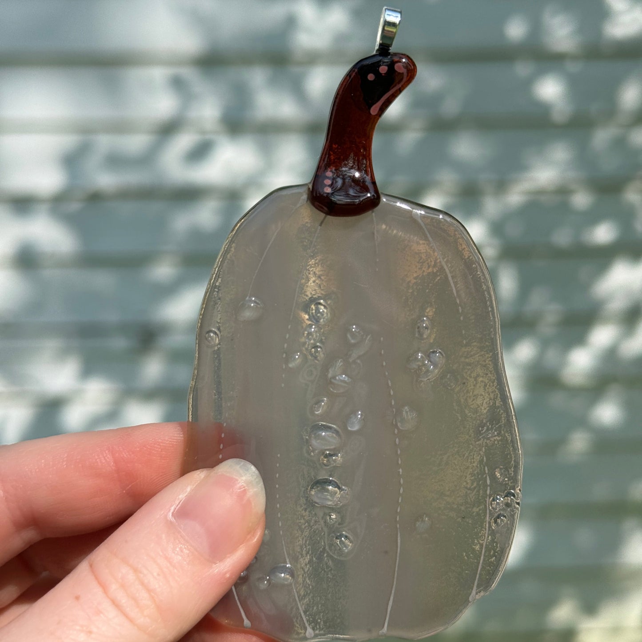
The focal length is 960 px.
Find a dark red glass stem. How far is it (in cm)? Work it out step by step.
Position in the image: (356, 134)
Endpoints: (330, 215), (384, 50)
Size in the image = √((384 - 330)² + (215 - 50)²) = 174 px
Real size ≈ 3.1 cm
Depth = focal length · real size / size in the image = 960 · 3.1 / 174 = 17.1 cm
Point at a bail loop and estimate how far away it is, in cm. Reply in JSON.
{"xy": [387, 29], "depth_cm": 16.2}
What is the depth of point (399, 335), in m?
0.18
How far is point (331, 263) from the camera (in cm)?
17.5
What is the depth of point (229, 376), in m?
0.18
